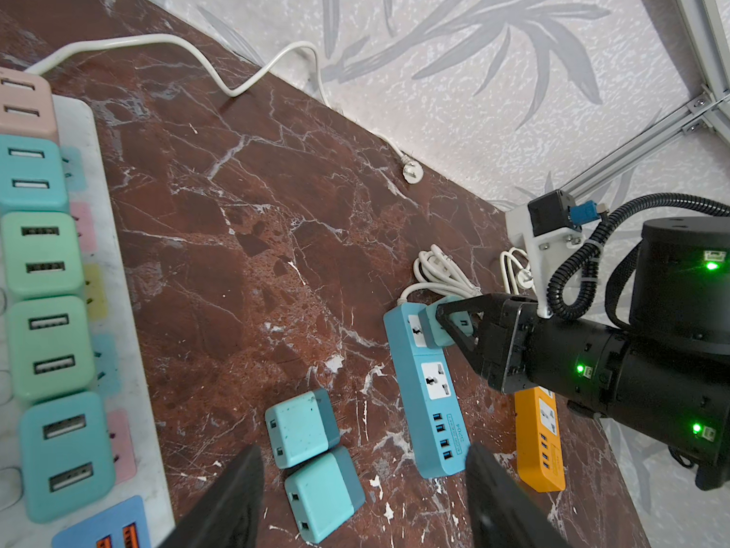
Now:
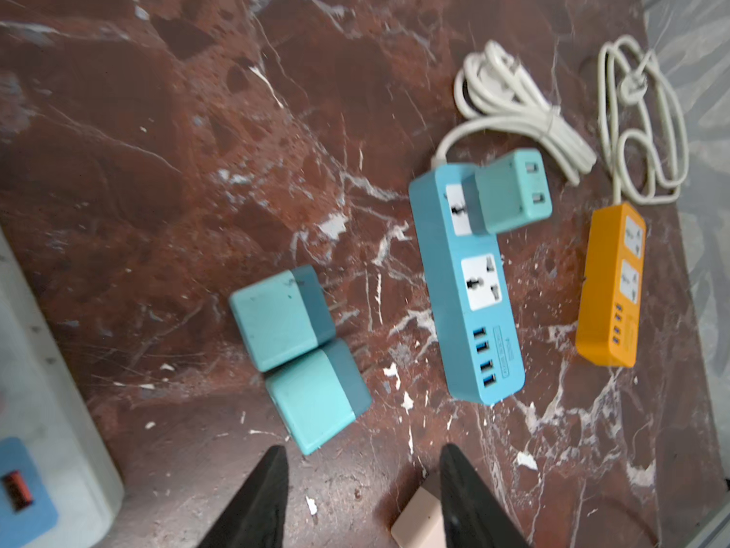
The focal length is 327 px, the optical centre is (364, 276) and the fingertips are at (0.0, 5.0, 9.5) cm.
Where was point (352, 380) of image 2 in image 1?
[352, 479]
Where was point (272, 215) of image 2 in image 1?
[295, 353]
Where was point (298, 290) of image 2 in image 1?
[317, 405]
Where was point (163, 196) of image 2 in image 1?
[230, 338]
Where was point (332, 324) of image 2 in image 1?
[338, 434]
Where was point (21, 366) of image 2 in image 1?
[150, 443]
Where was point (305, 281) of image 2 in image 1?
[321, 399]
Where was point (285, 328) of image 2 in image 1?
[308, 433]
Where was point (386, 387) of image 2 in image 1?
[372, 497]
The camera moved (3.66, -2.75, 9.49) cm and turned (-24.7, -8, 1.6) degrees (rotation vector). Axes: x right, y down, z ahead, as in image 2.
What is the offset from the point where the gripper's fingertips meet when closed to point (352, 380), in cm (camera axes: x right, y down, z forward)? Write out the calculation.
Match in image 1: (352, 479)
Lens distortion: small, but non-square pixels can throw off triangulation
Depth ≈ 18.2 cm
Right of the camera ≈ -0.6 cm
Down from the camera ≈ 5.4 cm
Offset = (right, down, depth) − fingertips = (-0.6, 5.4, 18.2) − (0.0, 5.0, 9.5) = (-0.6, 0.4, 8.7) cm
Is that point where the fingertips would close? no
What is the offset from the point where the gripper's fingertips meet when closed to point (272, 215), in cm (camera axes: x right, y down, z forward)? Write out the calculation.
Match in image 1: (295, 353)
Lens distortion: small
Corrected for the turn = (295, 353) rotated by (24.7, 8, -1.6) degrees = (343, 211)
Parallax in x = 343 − 272 = 71 px
Pixels from centre = 343 − 364 = -21 px
Depth = (focal length × move right − pixels from centre × move ahead) / parallax = (327 × 3.66 − (-21) × 9.49) / 71 = (1196.82 − (-199.29)) / 71 = 1396.11 / 71 = 19.7 cm
Right of the camera ≈ -5.5 cm
Down from the camera ≈ -3.5 cm
Offset = (right, down, depth) − fingertips = (-5.5, -3.5, 19.7) − (0.0, 5.0, 9.5) = (-5.5, -8.5, 10.2) cm
Is that point where the fingertips would close? no
